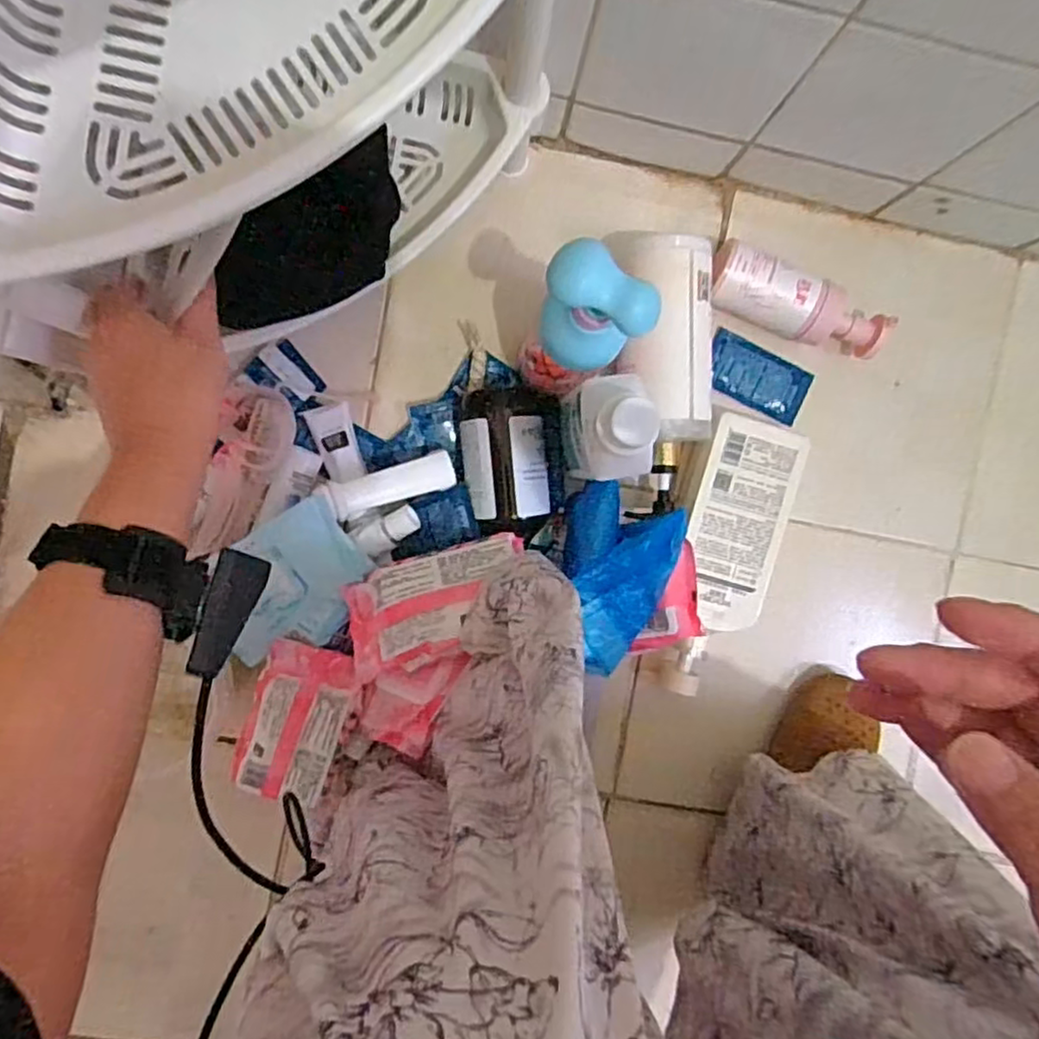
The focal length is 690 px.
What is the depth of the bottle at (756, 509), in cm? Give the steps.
Endpoints: (769, 423), (706, 633)
Real size ≈ 20.0 cm
Size in pixels = sqrt((769 - 706)^2 + (633 - 423)^2) = 219 px
Depth = focal length * real size / size in pixels = 690 * 20.0 / 219 = 63.0 cm
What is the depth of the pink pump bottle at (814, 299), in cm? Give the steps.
Endpoints: (713, 267), (883, 341)
Real size ≈ 17.0 cm
Size in pixels = sqrt((883 - 713)^2 + (341 - 267)^2) = 185 px
Depth = focal length * real size / size in pixels = 690 * 17.0 / 185 = 63.4 cm
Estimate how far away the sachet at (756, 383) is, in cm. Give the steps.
Endpoints: (712, 351), (805, 399)
Real size ≈ 10.1 cm
Size in pixels = sqrt((805 - 712)^2 + (399 - 351)^2) = 105 px
Depth = focal length * real size / size in pixels = 690 * 10.1 / 105 = 66.4 cm
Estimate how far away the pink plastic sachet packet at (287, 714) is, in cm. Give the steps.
Endpoints: (321, 648), (269, 799)
Real size ≈ 13.7 cm
Size in pixels = sqrt((321 - 269)^2 + (799 - 648)^2) = 160 px
Depth = focal length * real size / size in pixels = 690 * 13.7 / 160 = 59.1 cm
